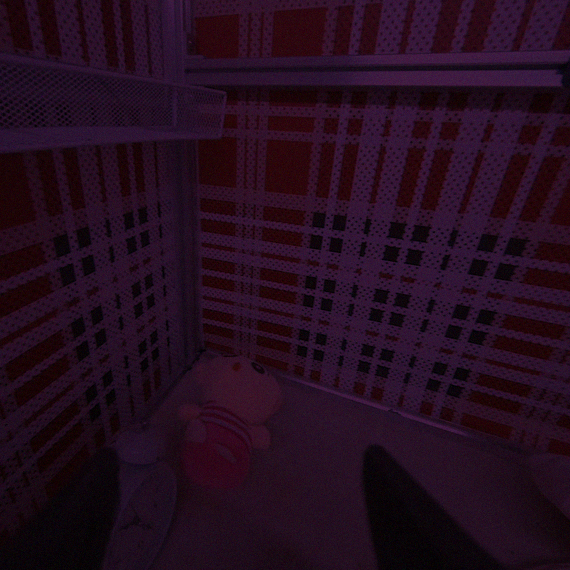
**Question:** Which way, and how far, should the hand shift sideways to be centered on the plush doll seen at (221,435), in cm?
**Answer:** Left by 1.9 centimeters

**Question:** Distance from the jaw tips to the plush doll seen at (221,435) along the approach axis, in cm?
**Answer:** 20.2 centimeters

